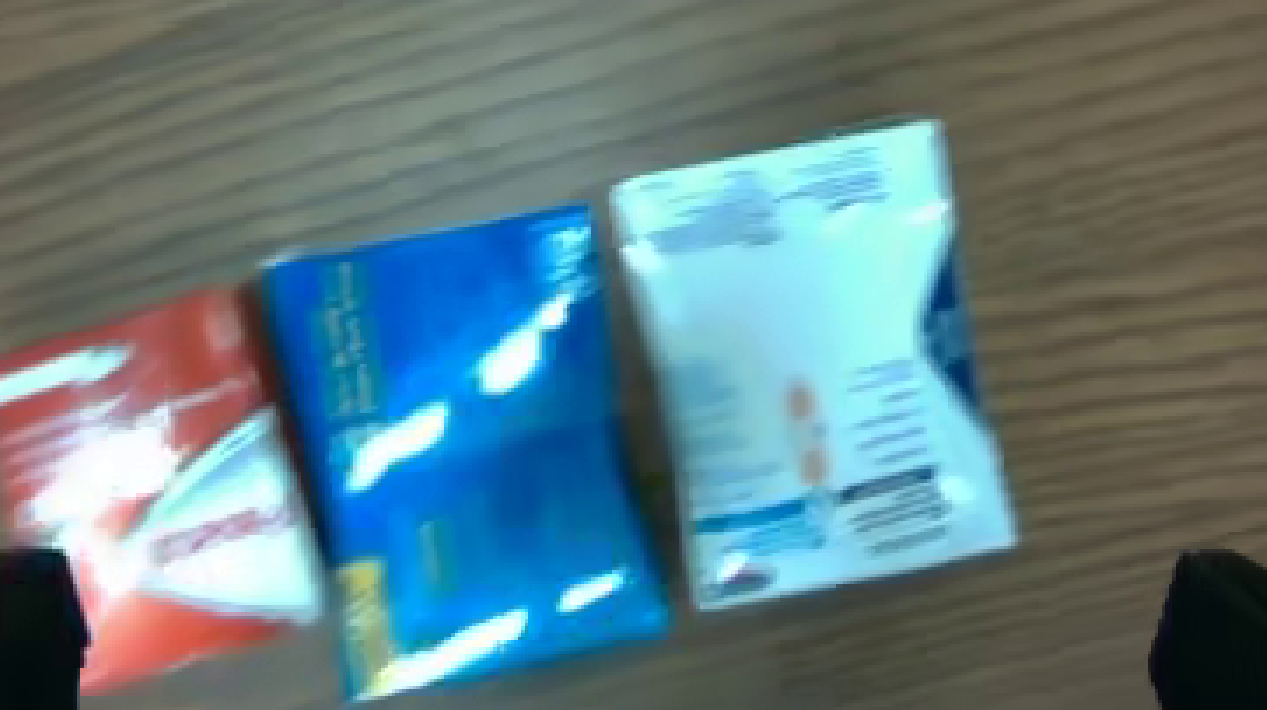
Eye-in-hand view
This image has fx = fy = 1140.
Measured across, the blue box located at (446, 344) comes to 0.077 m.
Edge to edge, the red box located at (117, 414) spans 0.068 m.
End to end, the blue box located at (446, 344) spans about 0.111 m.
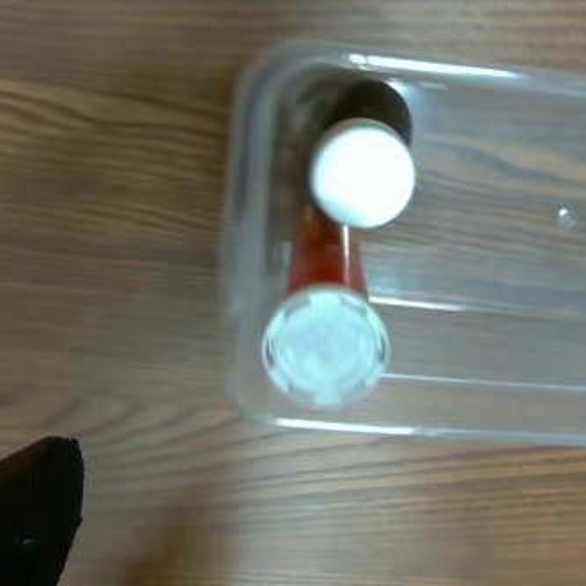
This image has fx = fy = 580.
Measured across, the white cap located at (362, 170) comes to 0.029 m.
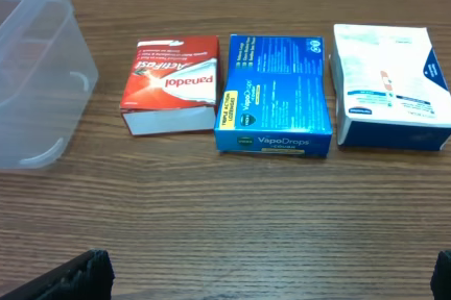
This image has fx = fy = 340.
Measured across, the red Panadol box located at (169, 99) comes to 0.068 m.
